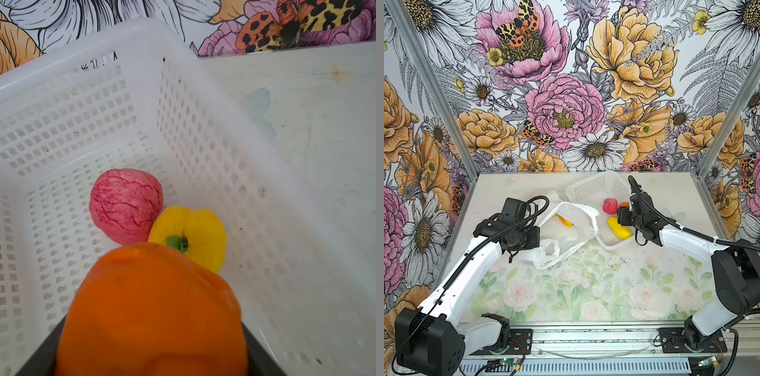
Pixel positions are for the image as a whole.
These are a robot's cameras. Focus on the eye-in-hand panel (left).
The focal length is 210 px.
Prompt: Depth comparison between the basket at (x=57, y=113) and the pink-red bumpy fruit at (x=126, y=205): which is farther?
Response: basket

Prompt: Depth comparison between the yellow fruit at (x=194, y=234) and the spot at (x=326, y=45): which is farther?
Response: spot at (x=326, y=45)

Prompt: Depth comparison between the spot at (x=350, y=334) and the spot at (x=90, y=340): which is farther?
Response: spot at (x=350, y=334)

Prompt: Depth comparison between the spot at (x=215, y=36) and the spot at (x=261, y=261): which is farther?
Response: spot at (x=215, y=36)

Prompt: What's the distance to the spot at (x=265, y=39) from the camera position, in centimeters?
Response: 36.1

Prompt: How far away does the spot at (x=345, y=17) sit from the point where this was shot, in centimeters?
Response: 34.7

